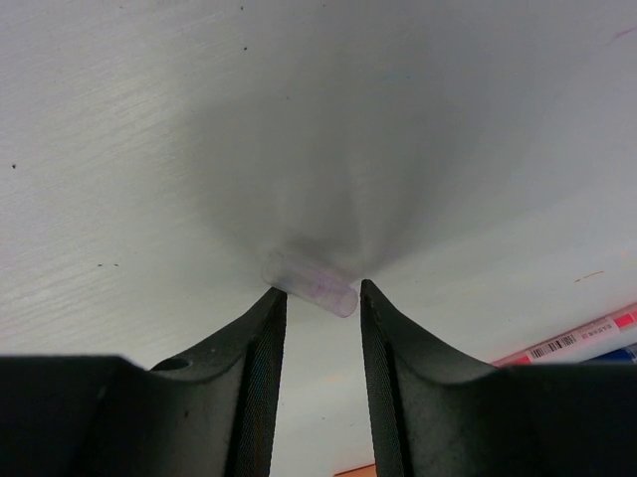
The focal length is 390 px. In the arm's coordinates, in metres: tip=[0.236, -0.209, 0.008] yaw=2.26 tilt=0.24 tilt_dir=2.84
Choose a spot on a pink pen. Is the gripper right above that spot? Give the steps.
Pink pen: at (622, 320)
Where the gripper would land: (318, 284)
Gap right in the image ≈ 0.166 m
Gap up in the image ≈ -0.061 m
Image right, in the arm's axes = (cos(yaw), sin(yaw)) = (cos(2.26), sin(2.26)) = (-0.636, 0.772)
Image up, in the arm's axes = (-sin(yaw), cos(yaw)) = (-0.772, -0.636)
Move = gap right * image right + gap up * image up = 0.166 * (-0.636, 0.772) + (-0.061) * (-0.772, -0.636) = (-0.058, 0.167) m
Target = tip + move = (0.236, -0.209) + (-0.058, 0.167) = (0.178, -0.042) m
Distance to move = sqrt((-0.058)^2 + 0.167^2) = 0.177 m
Lined up (within 0.02 m)? 0.177 >= 0.02, so no
